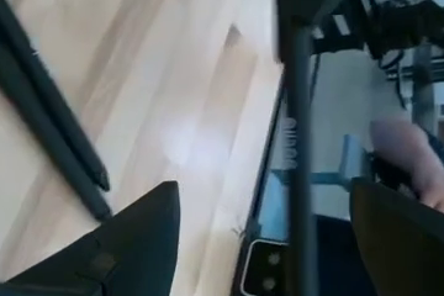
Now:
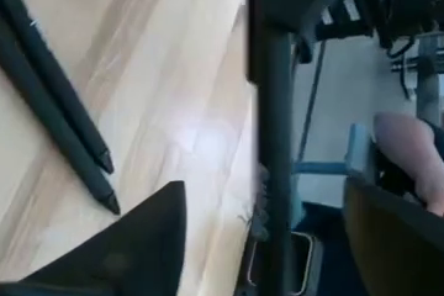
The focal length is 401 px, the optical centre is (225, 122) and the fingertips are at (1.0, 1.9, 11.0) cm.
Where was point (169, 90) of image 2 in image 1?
[162, 109]
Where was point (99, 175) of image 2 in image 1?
[96, 193]
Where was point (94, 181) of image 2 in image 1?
[91, 199]
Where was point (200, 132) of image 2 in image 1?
[193, 148]
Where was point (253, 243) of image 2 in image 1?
[247, 254]
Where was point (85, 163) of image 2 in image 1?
[83, 181]
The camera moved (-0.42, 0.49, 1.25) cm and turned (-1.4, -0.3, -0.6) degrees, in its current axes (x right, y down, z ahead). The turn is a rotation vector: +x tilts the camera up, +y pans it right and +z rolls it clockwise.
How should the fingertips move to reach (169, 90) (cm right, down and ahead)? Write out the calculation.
Same point in image 1: (162, 109)
Lens distortion: small
Corrected for the turn = (162, 109) rotated by (1.4, 0.3, 0.6) degrees = (164, 99)
Parallax in y = 99 − 90 = 9 px, too small to triangulate
Depth ≈ 23.4 cm
Right of the camera = (x − centre x) × depth ÷ focal length = (169 − 225) × 23.4 ÷ 401 = -3.3 cm
Down from the camera = (y − centre y) × depth ÷ focal length = (90 − 122) × 23.4 ÷ 401 = -1.9 cm
From the fingertips = (right, down, depth) − fingertips = (-3.3, -1.9, 23.4) − (1.0, 1.9, 11.0) = (-4.3, -3.8, 12.4) cm
If I closed now, would that point be between the fingertips? no
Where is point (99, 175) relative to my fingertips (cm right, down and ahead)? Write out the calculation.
Same point in image 1: (96, 193)
Lens distortion: small
Corrected for the turn = (96, 193) rotated by (1.4, 0.3, 0.6) degrees = (98, 181)
Parallax in y = 181 − 175 = 6 px, too small to triangulate
Depth ≈ 18.4 cm
Right of the camera = (x − centre x) × depth ÷ focal length = (99 − 225) × 18.4 ÷ 401 = -5.8 cm
Down from the camera = (y − centre y) × depth ÷ focal length = (175 − 122) × 18.4 ÷ 401 = 2.4 cm
From the fingertips = (right, down, depth) − fingertips = (-5.8, 2.4, 18.4) − (1.0, 1.9, 11.0) = (-6.8, 0.5, 7.4) cm
If I closed now, would that point be between the fingertips? no
